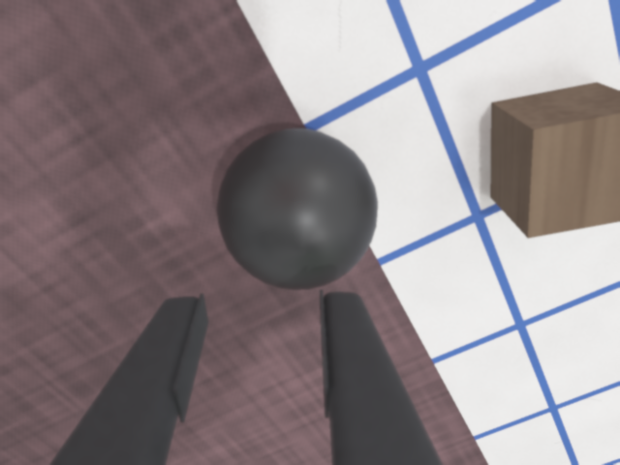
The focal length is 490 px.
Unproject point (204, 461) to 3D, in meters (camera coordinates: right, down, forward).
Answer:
(-0.043, 0.093, 0.198)

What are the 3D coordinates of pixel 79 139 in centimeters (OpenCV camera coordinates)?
(-6.2, -2.5, 13.1)

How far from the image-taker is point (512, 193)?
0.421ft

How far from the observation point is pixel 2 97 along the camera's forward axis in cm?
12.4

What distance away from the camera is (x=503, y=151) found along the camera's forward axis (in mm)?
130

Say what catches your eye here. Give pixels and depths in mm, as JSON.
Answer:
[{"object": "block", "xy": [557, 159], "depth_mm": 114}, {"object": "ball", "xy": [297, 208], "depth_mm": 102}]

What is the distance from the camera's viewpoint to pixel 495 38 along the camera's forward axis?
0.406 ft

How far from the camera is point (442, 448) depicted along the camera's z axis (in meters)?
0.20

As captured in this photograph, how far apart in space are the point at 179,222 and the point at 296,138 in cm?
5.4

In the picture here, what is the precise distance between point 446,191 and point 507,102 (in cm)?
2.9

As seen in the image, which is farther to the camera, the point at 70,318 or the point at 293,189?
the point at 70,318

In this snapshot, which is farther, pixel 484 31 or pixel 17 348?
pixel 17 348

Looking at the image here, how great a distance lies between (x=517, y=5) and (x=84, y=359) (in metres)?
0.17

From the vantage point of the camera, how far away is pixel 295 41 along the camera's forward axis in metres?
0.12

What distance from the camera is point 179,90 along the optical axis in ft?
0.41

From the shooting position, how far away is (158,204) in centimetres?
14.1

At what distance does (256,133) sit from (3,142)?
0.07 metres

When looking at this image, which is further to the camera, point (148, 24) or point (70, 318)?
point (70, 318)
